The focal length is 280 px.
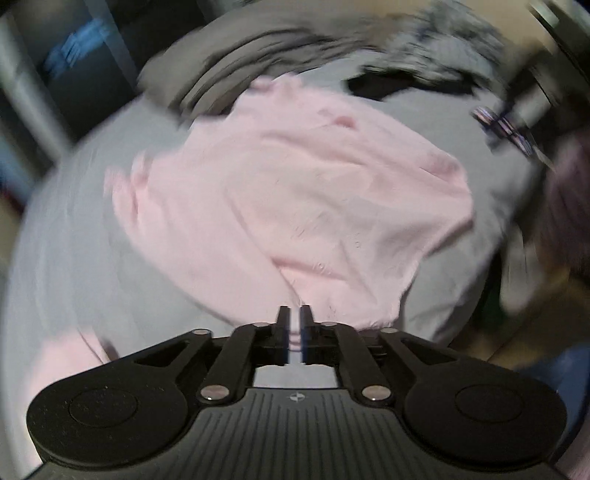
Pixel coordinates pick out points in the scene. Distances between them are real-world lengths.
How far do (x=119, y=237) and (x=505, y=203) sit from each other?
0.670 m

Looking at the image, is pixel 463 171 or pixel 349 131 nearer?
pixel 463 171

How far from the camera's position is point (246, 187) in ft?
1.324

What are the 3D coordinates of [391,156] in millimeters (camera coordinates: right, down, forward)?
(141, -131, 377)

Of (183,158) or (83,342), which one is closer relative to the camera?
(83,342)

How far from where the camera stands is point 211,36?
68.2cm

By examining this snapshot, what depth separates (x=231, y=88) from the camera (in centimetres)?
64.4

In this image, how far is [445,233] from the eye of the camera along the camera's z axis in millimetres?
297

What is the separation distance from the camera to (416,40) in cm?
51.9

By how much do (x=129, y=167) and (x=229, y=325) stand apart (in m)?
0.604

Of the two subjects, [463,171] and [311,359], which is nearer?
[311,359]

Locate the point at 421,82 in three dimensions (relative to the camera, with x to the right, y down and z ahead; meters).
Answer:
(0.302, -0.396, 0.532)

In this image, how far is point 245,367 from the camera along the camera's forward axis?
2.86 inches

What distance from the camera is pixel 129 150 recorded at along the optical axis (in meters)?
0.728

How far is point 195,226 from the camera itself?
39.0 centimetres

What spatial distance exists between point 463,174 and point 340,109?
0.904ft

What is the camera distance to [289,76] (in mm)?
565

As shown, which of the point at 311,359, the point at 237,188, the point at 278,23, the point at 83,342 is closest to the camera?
the point at 311,359

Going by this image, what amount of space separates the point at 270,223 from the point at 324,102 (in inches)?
13.08

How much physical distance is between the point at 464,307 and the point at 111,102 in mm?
2669

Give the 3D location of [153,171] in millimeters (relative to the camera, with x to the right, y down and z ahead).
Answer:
(-316, -164, 532)

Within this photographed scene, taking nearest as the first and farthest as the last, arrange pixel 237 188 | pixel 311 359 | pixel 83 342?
pixel 311 359, pixel 83 342, pixel 237 188

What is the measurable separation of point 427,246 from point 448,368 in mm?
261
